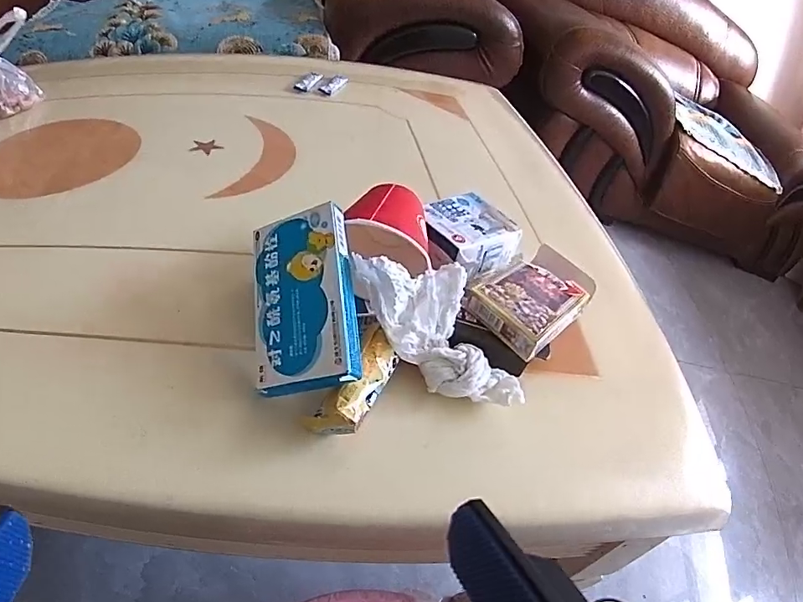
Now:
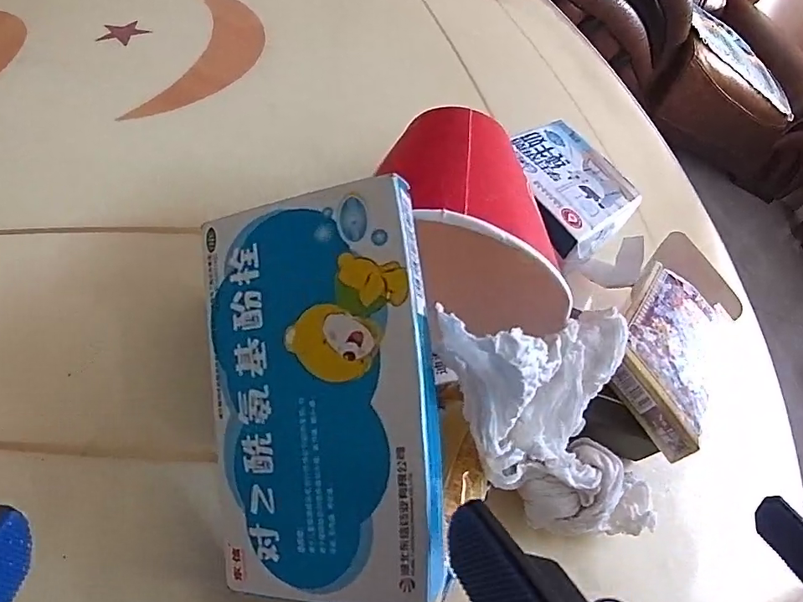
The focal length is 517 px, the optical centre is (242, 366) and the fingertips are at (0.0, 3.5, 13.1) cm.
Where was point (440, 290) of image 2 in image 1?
[359, 255]
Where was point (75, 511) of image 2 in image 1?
[178, 367]
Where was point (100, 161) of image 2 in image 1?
[195, 218]
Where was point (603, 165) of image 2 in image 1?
[496, 215]
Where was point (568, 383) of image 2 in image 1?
[429, 296]
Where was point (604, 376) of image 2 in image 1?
[457, 298]
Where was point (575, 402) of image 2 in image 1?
[435, 307]
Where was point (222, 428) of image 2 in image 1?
[258, 312]
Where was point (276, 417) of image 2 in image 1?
[282, 299]
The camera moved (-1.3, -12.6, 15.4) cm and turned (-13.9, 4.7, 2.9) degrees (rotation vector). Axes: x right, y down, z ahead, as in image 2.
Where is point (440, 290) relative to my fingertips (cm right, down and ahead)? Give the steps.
Match in image 1: (359, 255)
Lens distortion: small
Corrected for the turn = (359, 255) rotated by (13.9, -4.7, -2.9) degrees = (314, 111)
Shift in y = 111 - 290 = -179 px
Pixels from centre = 111 - 366 = -255 px
Depth = (focal length · move down - pixels from centre · move ahead) / shift = (517 · (-12.6) - (-255) · 15.4) / (-179) = (-6514.2 - (-3927)) / (-179) = -2587.2 / (-179) = 14.5 cm
Right of the camera ≈ 5.8 cm
Down from the camera ≈ -2.2 cm
From the fingertips = (right, down, depth) - fingertips = (5.8, -2.2, 14.5) - (0.0, 3.5, 13.1) = (5.8, -5.7, 1.4) cm
Between the fingers? no
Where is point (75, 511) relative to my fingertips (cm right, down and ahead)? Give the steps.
Match in image 1: (178, 367)
Lens distortion: small
Corrected for the turn = (178, 367) rotated by (13.9, -4.7, -2.9) degrees = (129, 243)
Shift in y = 243 - 511 = -268 px
Pixels from centre = 243 - 366 = -123 px
Depth = (focal length · move down - pixels from centre · move ahead) / shift = (517 · (-12.6) - (-123) · 15.4) / (-268) = (-6514.2 - (-1894.2)) / (-268) = -4620 / (-268) = 17.2 cm
Right of the camera ≈ -5.9 cm
Down from the camera ≈ 5.2 cm
From the fingertips = (right, down, depth) - fingertips = (-5.9, 5.2, 17.2) - (0.0, 3.5, 13.1) = (-5.9, 1.7, 4.1) cm
Between the fingers? no
